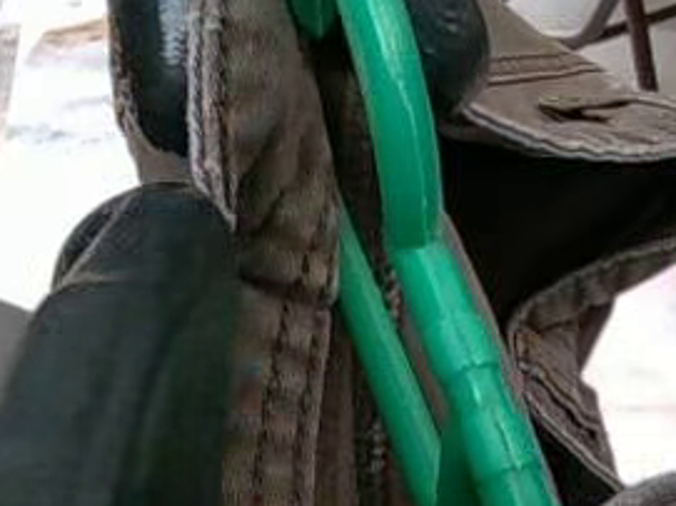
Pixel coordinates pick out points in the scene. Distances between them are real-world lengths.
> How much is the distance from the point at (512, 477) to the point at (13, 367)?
roughly 1.9 inches
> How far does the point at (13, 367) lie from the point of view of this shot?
roughly 2.6 inches
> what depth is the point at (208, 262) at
roughly 3.1 inches
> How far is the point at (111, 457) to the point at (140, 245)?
roughly 0.8 inches
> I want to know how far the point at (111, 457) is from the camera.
roughly 2.4 inches
